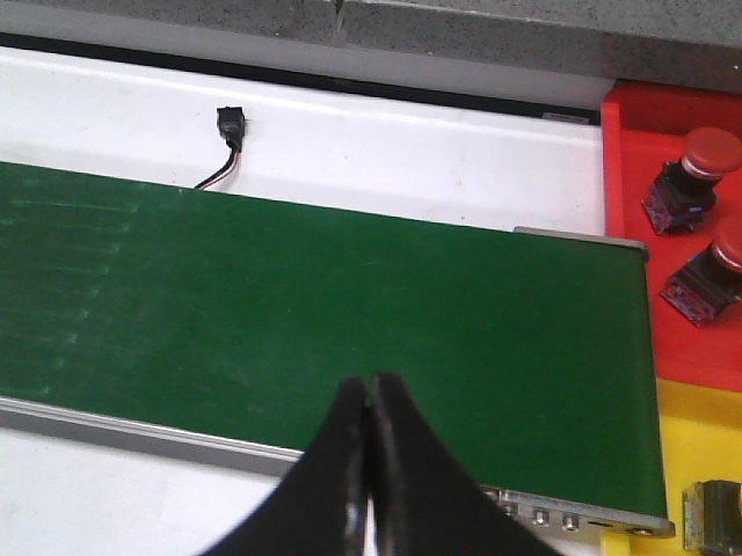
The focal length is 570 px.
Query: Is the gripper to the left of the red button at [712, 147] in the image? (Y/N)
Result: Y
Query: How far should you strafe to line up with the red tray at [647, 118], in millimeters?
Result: right: 218 mm
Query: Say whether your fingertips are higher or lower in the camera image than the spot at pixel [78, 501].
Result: higher
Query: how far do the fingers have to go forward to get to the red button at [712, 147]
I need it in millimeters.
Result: 267 mm
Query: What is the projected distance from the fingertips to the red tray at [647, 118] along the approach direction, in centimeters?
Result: 37.6 cm
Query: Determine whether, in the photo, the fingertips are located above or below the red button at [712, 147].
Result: below
